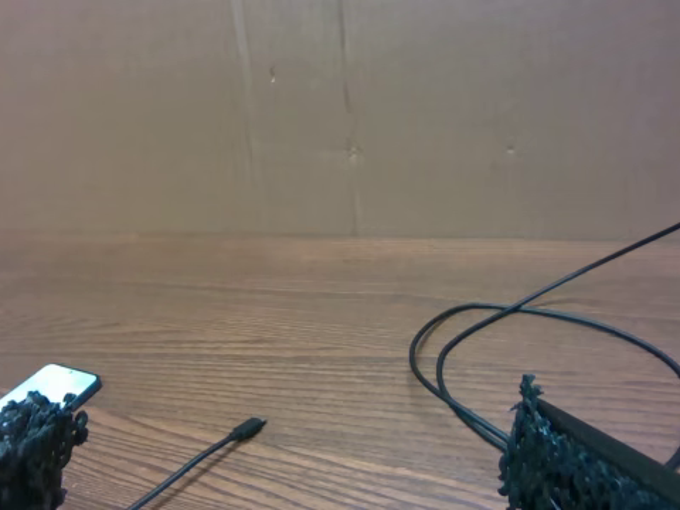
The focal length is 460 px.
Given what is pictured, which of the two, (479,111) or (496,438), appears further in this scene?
(479,111)

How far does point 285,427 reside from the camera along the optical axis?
1.142ft

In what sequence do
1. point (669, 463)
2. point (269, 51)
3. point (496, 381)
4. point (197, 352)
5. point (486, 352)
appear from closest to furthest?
1. point (669, 463)
2. point (496, 381)
3. point (486, 352)
4. point (197, 352)
5. point (269, 51)

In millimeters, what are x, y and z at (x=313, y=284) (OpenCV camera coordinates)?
(-33, 35, 549)

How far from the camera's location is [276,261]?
2.008 ft

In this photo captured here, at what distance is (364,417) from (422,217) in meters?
0.343

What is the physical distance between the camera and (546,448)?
0.087 metres

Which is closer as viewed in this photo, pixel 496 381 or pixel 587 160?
pixel 496 381

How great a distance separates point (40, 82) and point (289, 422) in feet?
2.307

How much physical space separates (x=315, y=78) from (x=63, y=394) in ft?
1.514

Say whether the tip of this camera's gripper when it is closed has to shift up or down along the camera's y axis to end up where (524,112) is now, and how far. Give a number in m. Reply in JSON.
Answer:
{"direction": "up", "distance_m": 0.199}

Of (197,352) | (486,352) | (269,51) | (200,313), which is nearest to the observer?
(486,352)

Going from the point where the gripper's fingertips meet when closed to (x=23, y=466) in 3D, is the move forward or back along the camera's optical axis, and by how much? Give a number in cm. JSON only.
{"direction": "back", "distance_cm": 2.0}

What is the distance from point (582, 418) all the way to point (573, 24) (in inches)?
15.74

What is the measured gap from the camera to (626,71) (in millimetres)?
511

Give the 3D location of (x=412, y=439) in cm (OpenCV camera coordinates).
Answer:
(5.0, 13.1, 33.1)

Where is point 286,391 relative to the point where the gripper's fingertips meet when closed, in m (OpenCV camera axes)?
(-0.035, 0.080, 0.288)

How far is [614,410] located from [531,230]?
0.300 m

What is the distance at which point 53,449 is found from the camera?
0.083 meters

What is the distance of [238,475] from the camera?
311 mm

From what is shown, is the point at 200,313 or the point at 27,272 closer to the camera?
the point at 200,313

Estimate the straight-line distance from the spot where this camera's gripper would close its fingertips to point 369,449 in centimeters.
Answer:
25.4

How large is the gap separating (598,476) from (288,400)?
323mm

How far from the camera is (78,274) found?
25.13 inches

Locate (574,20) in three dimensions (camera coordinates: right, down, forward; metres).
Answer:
(0.243, -0.245, 0.503)

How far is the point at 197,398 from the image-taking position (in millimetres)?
382

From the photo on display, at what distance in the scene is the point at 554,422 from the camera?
85 mm
